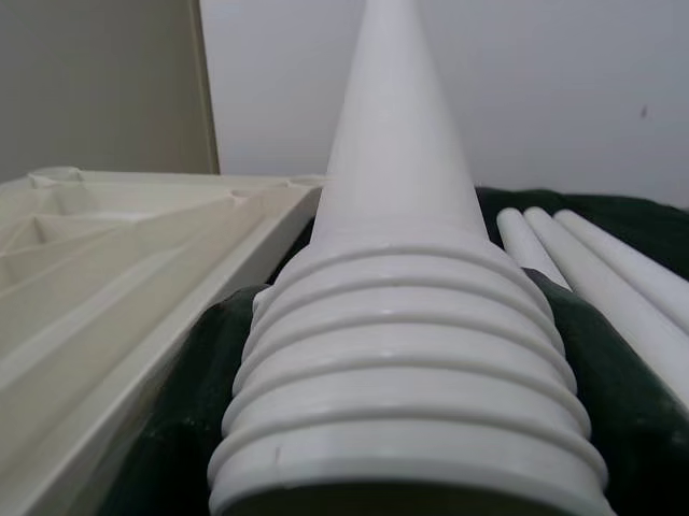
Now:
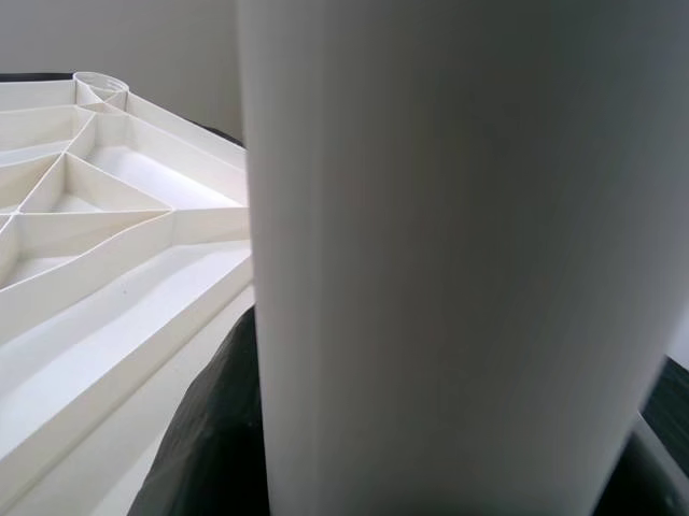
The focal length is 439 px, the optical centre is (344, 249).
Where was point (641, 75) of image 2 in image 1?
out of view
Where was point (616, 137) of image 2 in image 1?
out of view
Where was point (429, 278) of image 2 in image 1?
out of view
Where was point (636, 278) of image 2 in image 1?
out of view
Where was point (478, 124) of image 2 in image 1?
out of view
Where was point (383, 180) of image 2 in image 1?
out of view
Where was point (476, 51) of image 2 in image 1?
out of view
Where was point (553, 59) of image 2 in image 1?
out of view
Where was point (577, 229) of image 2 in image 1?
out of view
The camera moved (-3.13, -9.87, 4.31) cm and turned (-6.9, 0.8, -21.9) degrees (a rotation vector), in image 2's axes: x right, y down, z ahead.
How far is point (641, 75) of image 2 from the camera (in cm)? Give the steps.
Same point in image 1: out of view, so can't triangulate
Estimated depth ≈ 4.0 cm
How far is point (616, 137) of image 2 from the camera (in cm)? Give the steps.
Same point in image 1: out of view, so can't triangulate
Estimated depth ≈ 4.2 cm
